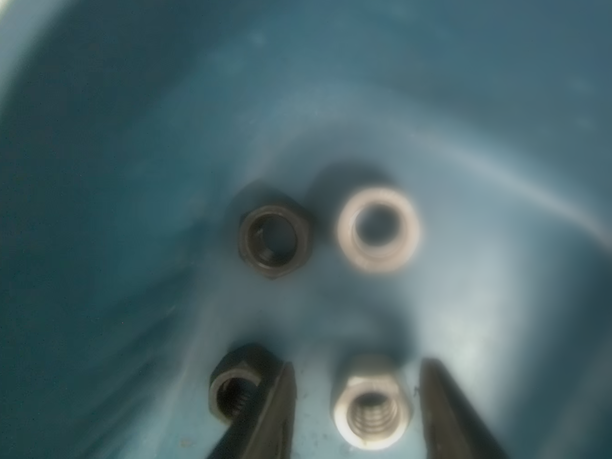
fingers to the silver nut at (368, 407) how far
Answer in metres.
0.016 meters
